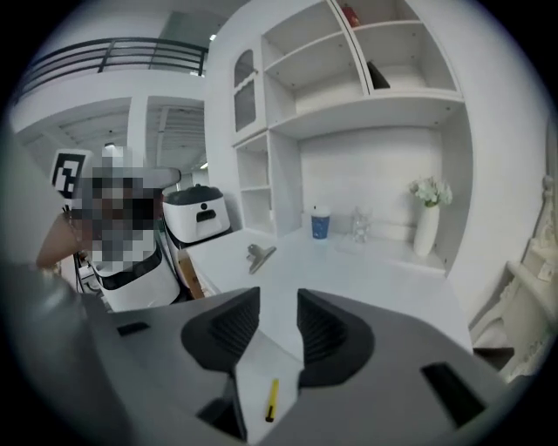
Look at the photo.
Calculate the distance from the spot at (309, 161) to the clip located at (260, 253). [centimetres] Roughly is fine.
=> 55
The clip located at (260, 253) is how far from the camera (centimetres)? Roughly is fine.
=> 46
Need the farther of the spot at (309, 161) and the spot at (261, 311) from the camera.
=> spot at (309, 161)
Distance from the spot at (284, 243) to the spot at (261, 311) (centimetres)? Roughly is fine.
=> 35
Compare the depth of the spot at (215, 190) and the spot at (333, 175). Which is farther?
=> spot at (215, 190)
Which is farther away in this picture, the spot at (284, 243) or the spot at (334, 248)?
=> spot at (284, 243)
distance from camera to the spot at (331, 172) (centimetres)? Roughly is fine.
=> 62
